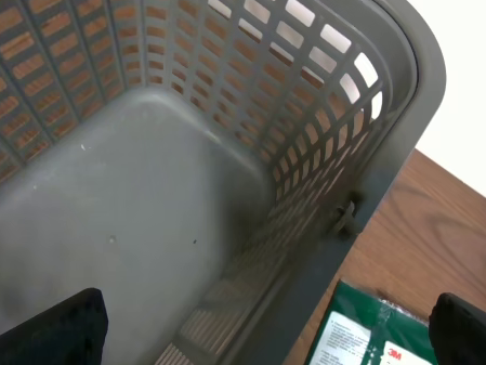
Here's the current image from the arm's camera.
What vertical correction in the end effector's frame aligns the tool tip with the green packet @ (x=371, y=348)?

For the arm to point straight at the green packet @ (x=371, y=348), its up/down shift in the gripper's own frame is 26.9 centimetres down.

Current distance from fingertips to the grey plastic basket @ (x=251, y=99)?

Straight-line range from the fingertips to the grey plastic basket @ (x=251, y=99): 31.3 centimetres.

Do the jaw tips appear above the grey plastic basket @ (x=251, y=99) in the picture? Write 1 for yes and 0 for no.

0.

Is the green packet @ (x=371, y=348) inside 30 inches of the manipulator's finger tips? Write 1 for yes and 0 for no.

1

